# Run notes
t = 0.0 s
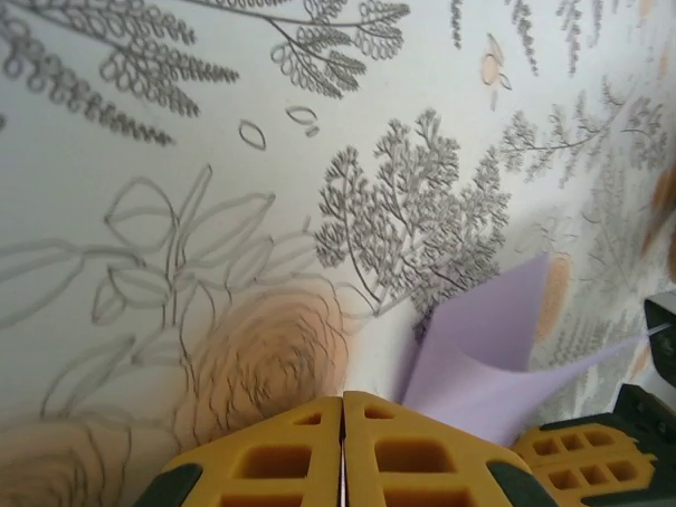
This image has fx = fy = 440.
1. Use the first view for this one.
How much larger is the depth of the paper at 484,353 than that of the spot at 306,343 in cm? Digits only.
6.4
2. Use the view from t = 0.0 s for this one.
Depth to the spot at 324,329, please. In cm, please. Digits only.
9.1
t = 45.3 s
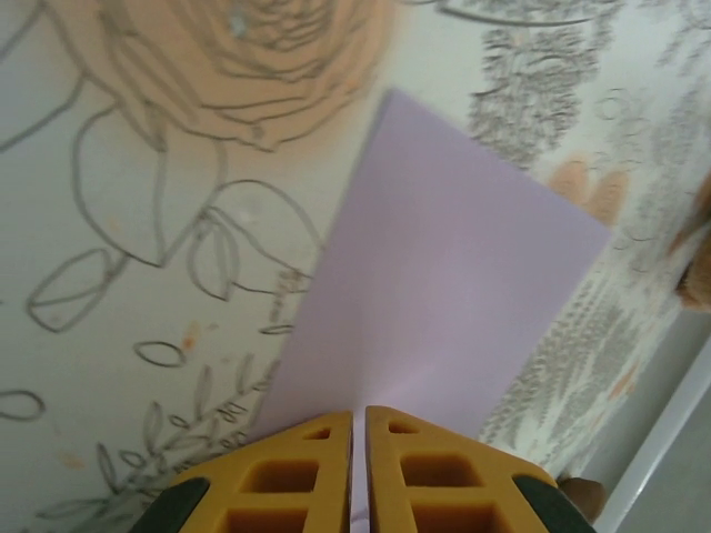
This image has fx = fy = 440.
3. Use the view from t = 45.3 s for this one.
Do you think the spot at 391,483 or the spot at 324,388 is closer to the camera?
spot at 391,483
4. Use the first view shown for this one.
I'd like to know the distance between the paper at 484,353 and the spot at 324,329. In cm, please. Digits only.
8.4
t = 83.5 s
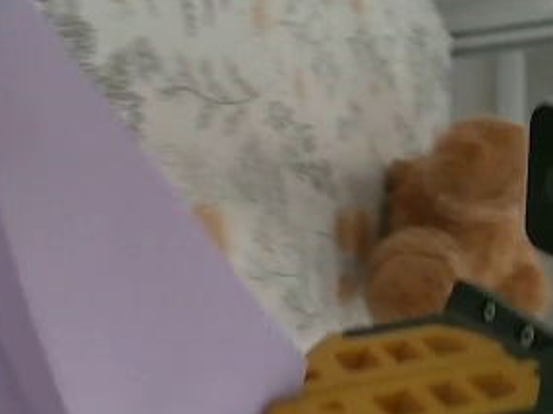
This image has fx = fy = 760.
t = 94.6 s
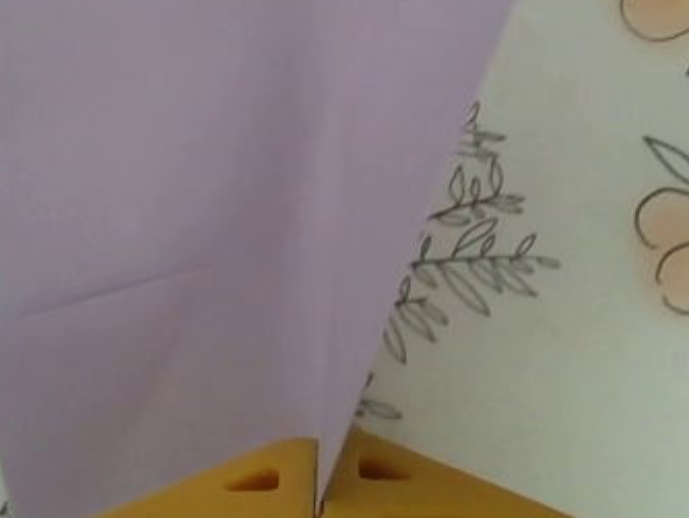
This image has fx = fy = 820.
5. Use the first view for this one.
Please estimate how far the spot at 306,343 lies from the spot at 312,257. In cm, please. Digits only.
1.8
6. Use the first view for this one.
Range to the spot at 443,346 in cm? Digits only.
12.7
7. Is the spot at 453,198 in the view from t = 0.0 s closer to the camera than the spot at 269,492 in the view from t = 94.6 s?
No
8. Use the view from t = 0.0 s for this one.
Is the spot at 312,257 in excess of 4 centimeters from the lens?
Yes
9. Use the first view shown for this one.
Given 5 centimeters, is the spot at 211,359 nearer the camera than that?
No
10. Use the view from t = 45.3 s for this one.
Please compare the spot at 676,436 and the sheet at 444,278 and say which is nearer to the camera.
sheet at 444,278
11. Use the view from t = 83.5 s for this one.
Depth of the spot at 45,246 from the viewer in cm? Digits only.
13.8
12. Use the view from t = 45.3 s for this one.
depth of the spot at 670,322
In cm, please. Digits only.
49.0
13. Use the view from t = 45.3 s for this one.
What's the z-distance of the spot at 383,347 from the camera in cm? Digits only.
9.3
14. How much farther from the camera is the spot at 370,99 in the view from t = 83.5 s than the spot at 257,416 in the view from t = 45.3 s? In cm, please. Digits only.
48.9
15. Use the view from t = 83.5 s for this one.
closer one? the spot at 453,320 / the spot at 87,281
spot at 87,281
